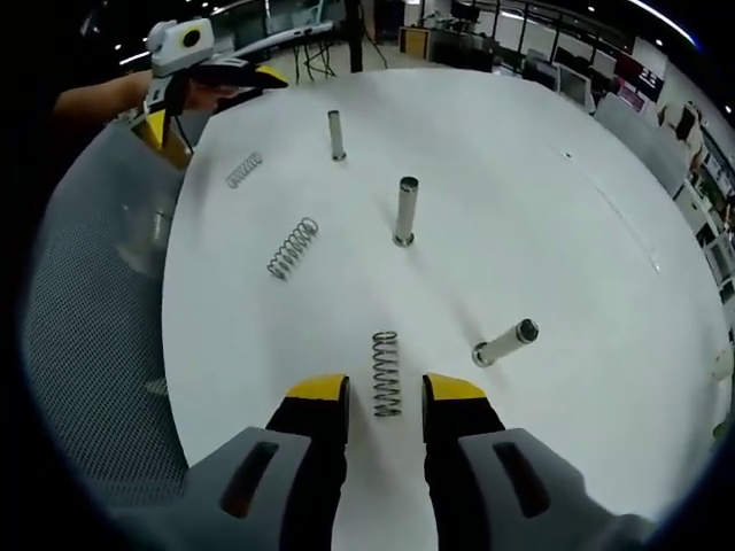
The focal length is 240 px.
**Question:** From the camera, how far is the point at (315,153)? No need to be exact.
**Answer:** 255 millimeters.

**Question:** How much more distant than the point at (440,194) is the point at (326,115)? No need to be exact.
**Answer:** 102 millimeters.

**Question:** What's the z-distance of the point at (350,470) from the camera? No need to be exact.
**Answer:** 104 millimeters.

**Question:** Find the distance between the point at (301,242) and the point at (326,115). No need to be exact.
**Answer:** 255 millimeters.

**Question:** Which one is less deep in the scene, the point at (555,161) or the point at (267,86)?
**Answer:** The point at (267,86).

